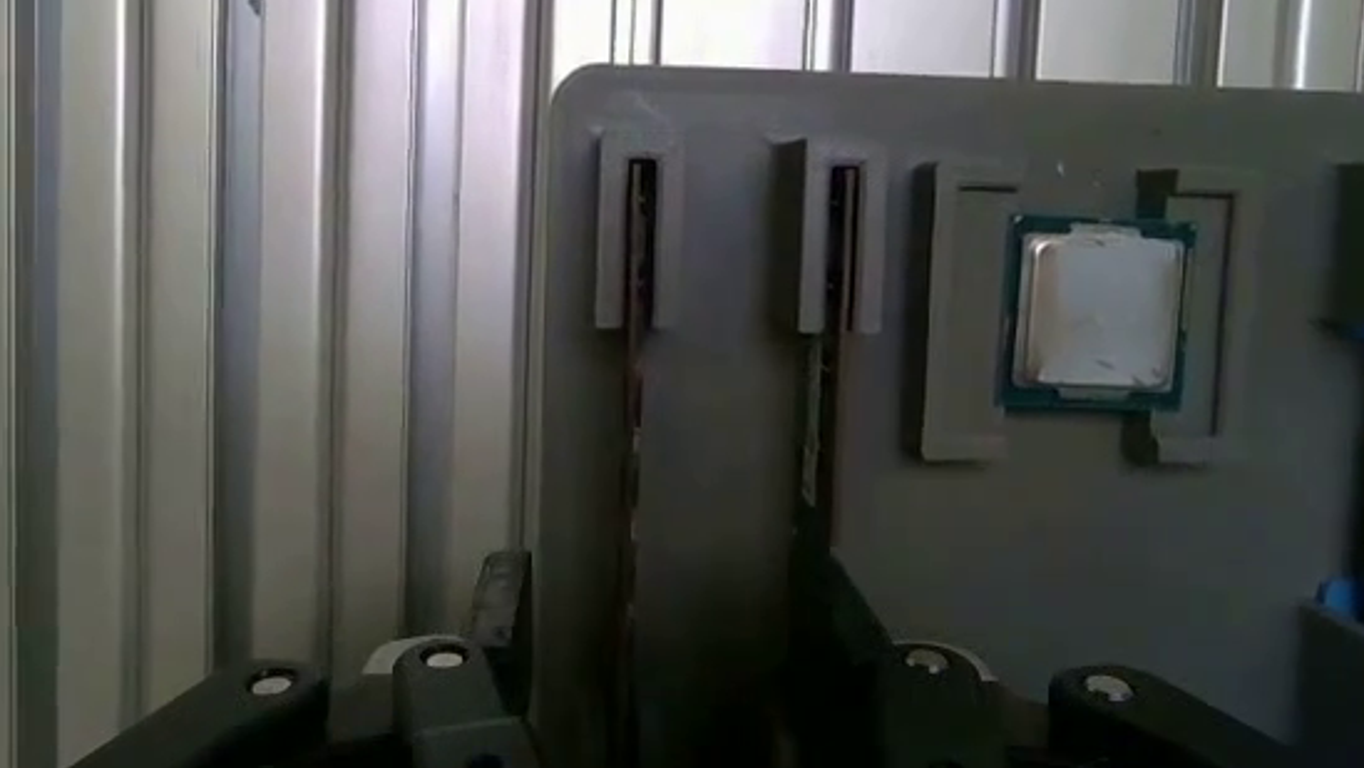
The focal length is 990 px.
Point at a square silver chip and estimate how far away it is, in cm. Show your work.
Position in the image: (1101, 287)
Endpoints: (1092, 393), (1106, 227)
Size in pixels = √((1106 - 1092)² + (393 - 227)²) = 167 px
Real size ≈ 3.2 cm
Depth = focal length × real size / size in pixels = 990 × 3.2 / 167 = 19.0 cm
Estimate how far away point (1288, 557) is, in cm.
20.3
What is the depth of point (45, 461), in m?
0.199
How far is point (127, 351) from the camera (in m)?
0.198
